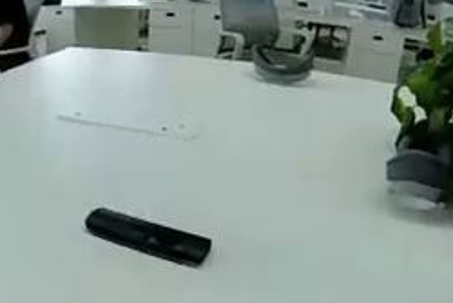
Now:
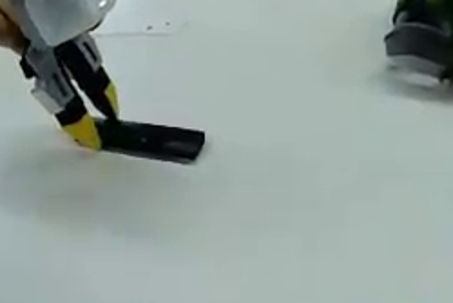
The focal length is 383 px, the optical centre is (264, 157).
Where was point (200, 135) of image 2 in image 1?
[206, 241]
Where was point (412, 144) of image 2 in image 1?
[405, 265]
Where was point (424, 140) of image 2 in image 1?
[417, 262]
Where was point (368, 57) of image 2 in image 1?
[369, 177]
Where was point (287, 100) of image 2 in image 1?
[290, 217]
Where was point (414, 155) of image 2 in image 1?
[406, 275]
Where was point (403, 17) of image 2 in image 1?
[405, 142]
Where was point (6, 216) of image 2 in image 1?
[11, 287]
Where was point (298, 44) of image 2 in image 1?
[304, 162]
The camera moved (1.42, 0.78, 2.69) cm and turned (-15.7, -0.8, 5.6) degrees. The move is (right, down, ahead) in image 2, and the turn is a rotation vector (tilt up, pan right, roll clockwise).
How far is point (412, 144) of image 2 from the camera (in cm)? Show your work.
Match in image 1: (405, 265)
Lens distortion: too large to triangulate
Estimated depth ~ 39.8 cm
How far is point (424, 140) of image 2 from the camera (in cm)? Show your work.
Match in image 1: (417, 262)
Lens distortion: too large to triangulate
Estimated depth ~ 40.2 cm
